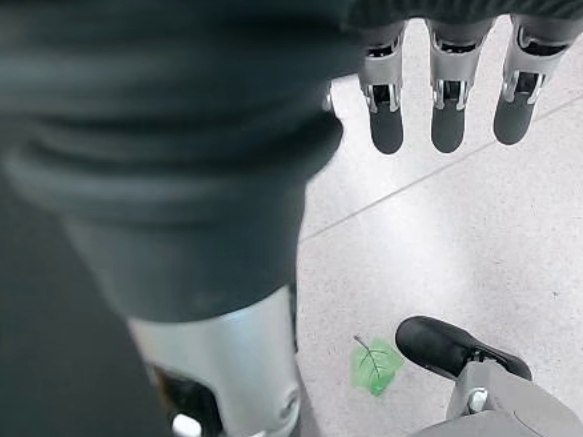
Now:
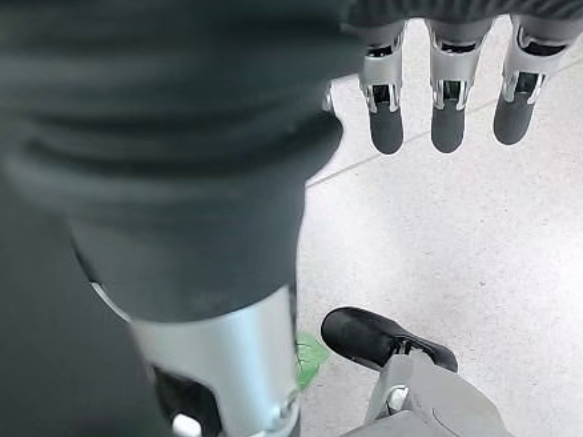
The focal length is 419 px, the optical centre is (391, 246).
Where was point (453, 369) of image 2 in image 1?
[528, 379]
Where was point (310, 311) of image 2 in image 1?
[385, 319]
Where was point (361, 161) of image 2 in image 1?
[429, 174]
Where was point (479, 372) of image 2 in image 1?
[555, 384]
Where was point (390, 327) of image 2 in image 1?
[462, 336]
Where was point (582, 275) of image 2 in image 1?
out of view
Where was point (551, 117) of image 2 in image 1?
out of view
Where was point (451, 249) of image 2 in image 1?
[522, 259]
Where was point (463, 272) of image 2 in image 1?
[535, 282]
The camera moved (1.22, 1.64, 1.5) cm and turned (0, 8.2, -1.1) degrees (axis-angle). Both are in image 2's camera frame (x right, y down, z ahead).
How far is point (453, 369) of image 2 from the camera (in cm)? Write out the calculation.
Match in image 1: (528, 379)
Lens distortion: small
Without the rotation = (528, 379) rotated by (0, -8.2, 1.1) degrees = (462, 376)
Shift in x = 462 − 453 = 9 px, too small to triangulate
Estimated depth ≈ 55.6 cm
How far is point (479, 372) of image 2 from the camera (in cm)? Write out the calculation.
Match in image 1: (555, 384)
Lens distortion: small
Without the rotation = (555, 384) rotated by (0, -8.2, 1.1) degrees = (487, 380)
Shift in x = 487 − 479 = 8 px, too small to triangulate
Estimated depth ≈ 57.7 cm
